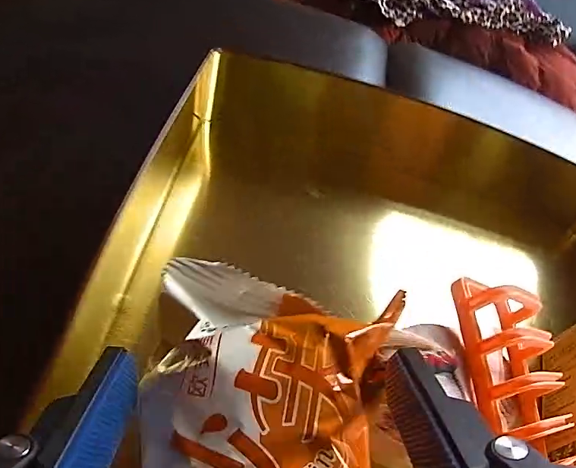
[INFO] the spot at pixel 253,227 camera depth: 9.2 inches
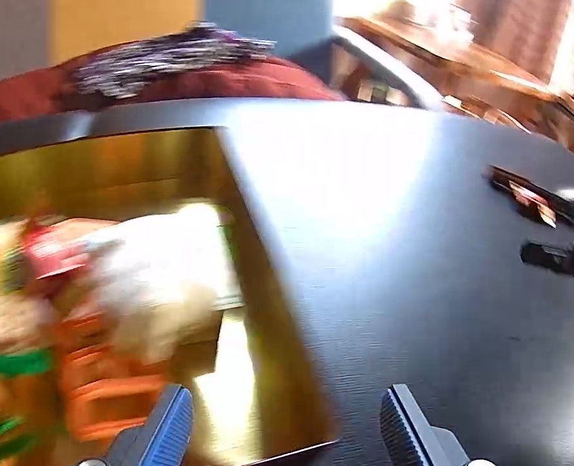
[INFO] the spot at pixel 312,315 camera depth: 10.1 inches
